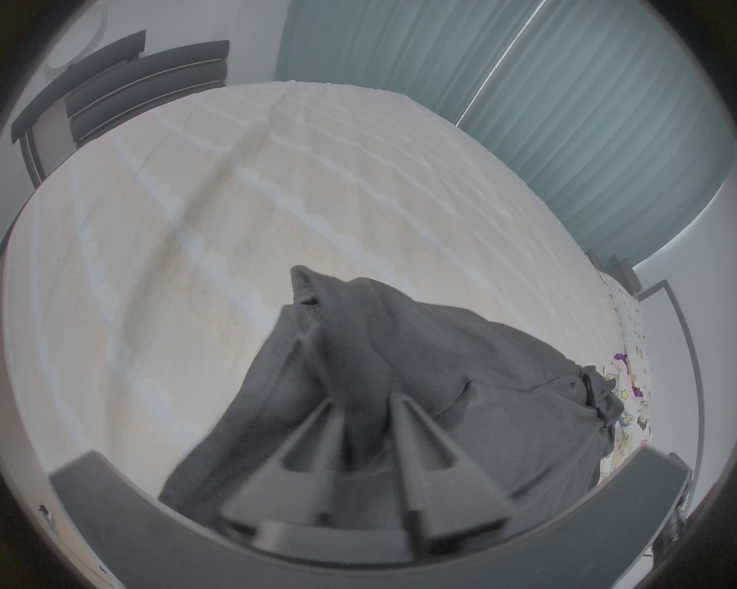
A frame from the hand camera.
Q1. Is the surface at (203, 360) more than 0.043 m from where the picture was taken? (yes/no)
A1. yes

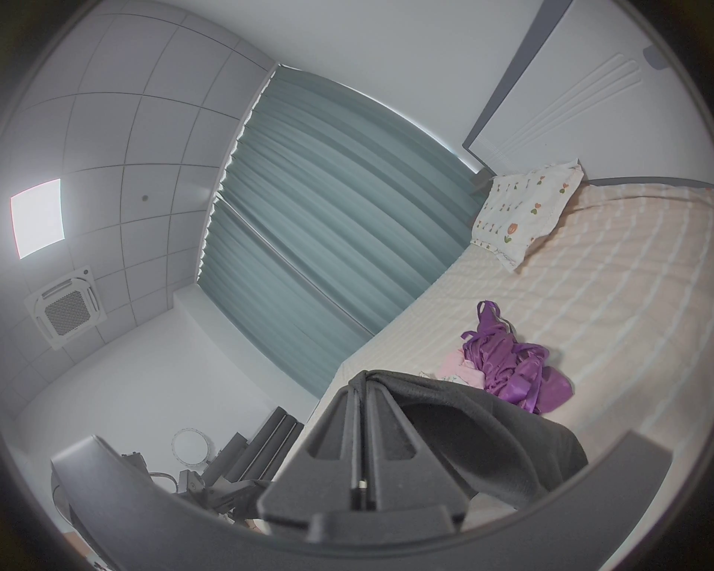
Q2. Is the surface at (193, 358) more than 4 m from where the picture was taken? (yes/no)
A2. no

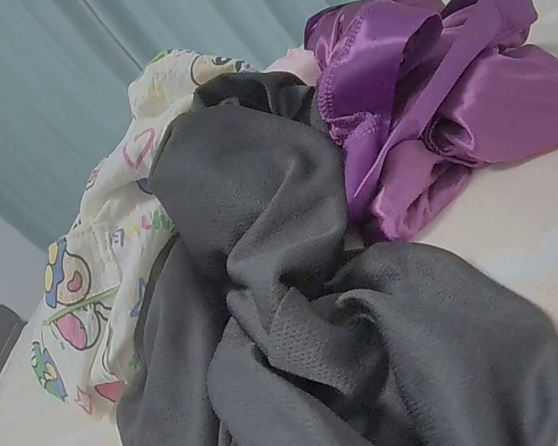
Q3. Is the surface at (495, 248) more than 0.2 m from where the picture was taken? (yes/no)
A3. no

